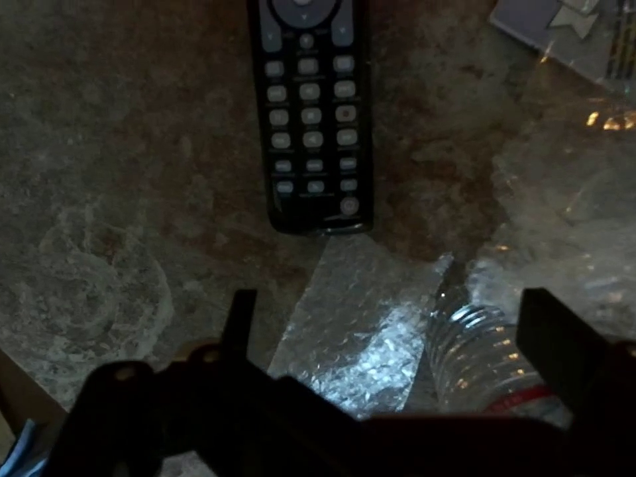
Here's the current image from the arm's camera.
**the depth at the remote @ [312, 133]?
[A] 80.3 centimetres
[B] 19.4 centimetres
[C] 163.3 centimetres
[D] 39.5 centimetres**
[B]

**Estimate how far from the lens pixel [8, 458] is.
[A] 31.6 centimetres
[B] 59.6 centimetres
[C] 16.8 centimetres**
[B]

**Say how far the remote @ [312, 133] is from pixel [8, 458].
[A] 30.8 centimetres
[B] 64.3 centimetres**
[B]

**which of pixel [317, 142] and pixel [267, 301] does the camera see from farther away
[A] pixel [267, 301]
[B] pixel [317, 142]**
[A]

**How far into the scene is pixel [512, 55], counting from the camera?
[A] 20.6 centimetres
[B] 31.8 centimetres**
[A]

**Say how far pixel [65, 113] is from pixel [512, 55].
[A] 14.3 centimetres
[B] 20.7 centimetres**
[B]

